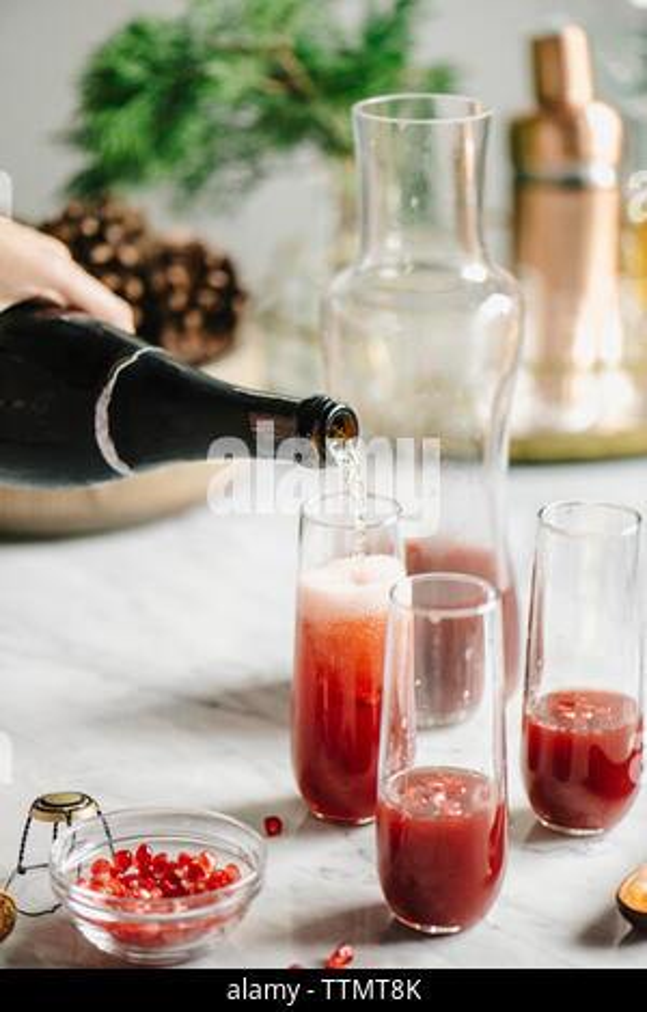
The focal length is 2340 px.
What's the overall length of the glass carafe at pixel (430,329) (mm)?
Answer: Best guess, 276 millimeters.
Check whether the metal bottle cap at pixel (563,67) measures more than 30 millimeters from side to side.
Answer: Yes
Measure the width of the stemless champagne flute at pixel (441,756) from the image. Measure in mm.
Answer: About 46 millimeters.
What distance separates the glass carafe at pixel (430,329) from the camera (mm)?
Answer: Estimated at 1078 millimeters.
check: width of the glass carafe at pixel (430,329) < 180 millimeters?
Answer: Yes
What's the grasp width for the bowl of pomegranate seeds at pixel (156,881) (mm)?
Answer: Maybe 81 millimeters.
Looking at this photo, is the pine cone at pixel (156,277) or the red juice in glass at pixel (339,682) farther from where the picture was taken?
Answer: That would be the pine cone.
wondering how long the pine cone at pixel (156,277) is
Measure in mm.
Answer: It's about 123 millimeters long.
